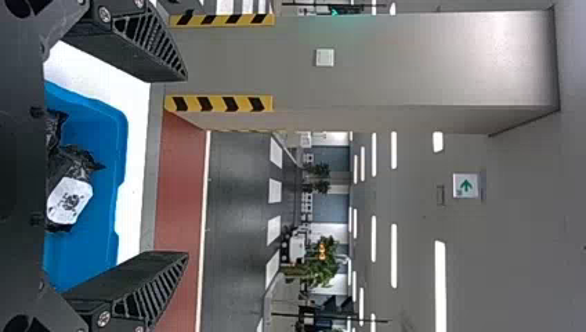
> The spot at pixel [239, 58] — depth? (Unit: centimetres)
216.2 cm
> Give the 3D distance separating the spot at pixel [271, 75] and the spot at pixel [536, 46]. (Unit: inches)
71.2 in
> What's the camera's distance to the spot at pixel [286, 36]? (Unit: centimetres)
215.8 cm
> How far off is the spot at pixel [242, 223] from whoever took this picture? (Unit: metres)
4.696 m
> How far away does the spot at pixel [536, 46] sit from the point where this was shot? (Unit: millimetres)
2004 mm
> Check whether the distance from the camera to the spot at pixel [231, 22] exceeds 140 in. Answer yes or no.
No
